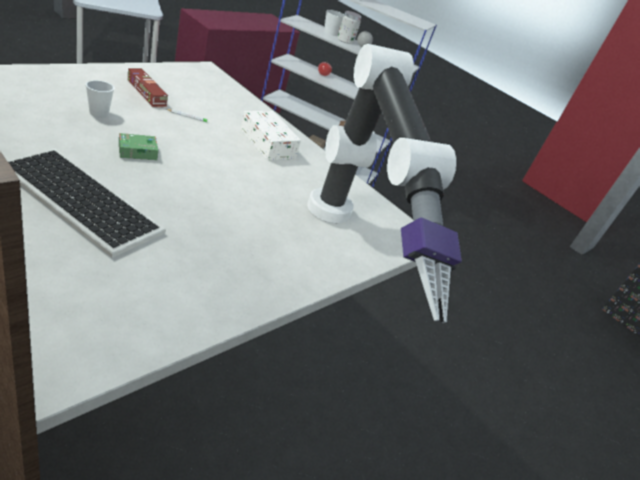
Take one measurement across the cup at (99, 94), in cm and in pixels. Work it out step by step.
Actual size ≈ 9.9 cm
Edges: (99, 80), (99, 117)
Size in the image = 117 − 80 = 37 px
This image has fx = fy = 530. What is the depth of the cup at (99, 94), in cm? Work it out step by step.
Depth = focal length × actual size / size in the image = 530 × 9.9 / 37 = 141.8 cm
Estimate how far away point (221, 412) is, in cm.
156.8
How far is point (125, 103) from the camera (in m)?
1.474
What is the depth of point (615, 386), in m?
2.161
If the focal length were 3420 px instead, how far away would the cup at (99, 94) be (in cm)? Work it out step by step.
Depth = focal length × actual size / size in the image = 3420 × 9.9 / 37 = 915.1 cm
